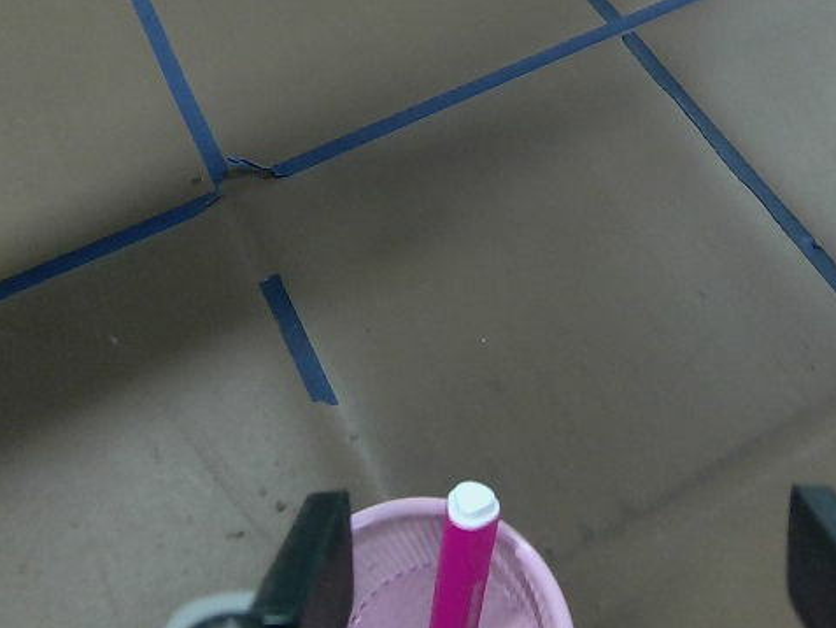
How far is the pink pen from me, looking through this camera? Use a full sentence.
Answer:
The distance between the lens and the pink pen is 22.8 cm.
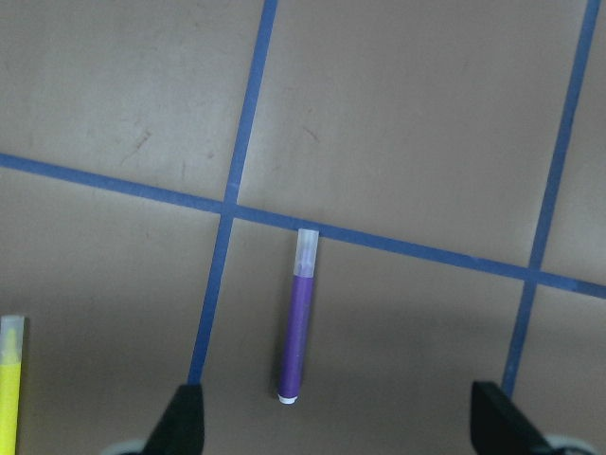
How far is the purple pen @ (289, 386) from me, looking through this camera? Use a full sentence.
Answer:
The distance between the lens and the purple pen is 32.9 cm.
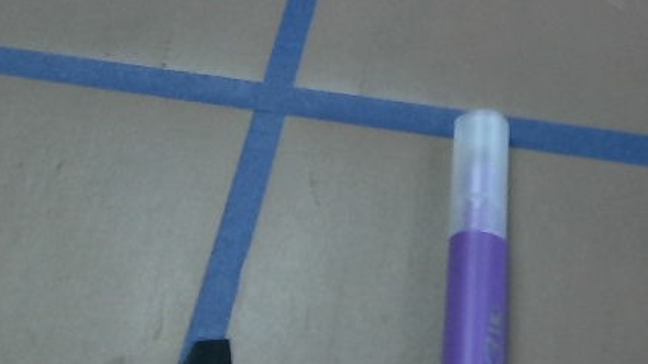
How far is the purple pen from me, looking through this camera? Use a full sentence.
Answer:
The distance between the lens and the purple pen is 17.1 cm.
